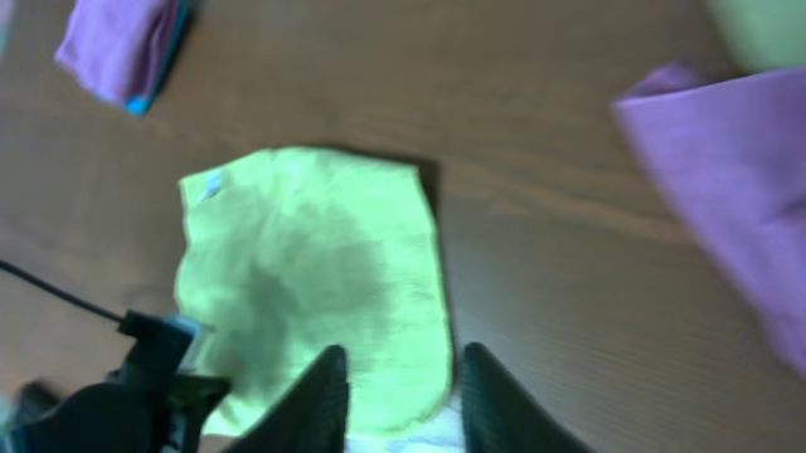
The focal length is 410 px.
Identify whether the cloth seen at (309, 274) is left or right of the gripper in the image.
Left!
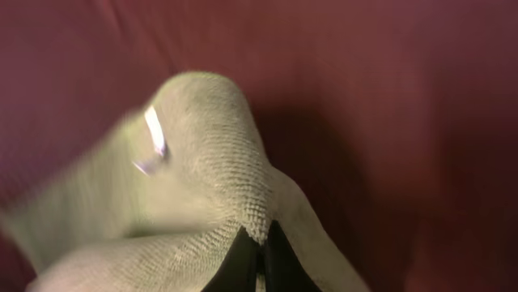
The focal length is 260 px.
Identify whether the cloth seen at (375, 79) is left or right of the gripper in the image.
Right!
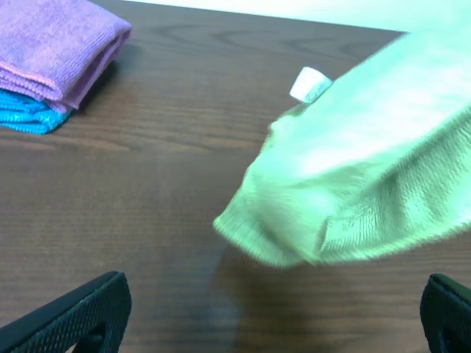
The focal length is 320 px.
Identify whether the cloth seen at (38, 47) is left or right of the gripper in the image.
Left!
